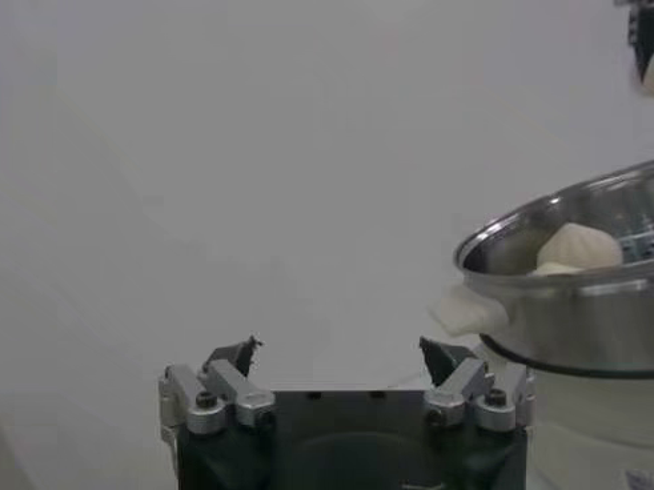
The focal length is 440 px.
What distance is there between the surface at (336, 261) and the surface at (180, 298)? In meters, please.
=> 0.240 meters.
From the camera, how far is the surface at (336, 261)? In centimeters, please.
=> 66.9 centimeters.
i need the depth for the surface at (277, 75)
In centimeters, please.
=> 62.1 centimeters.
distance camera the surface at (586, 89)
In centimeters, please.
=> 67.2 centimeters.
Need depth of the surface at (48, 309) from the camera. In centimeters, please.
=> 62.7 centimeters.
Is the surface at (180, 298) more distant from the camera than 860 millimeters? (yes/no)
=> No.
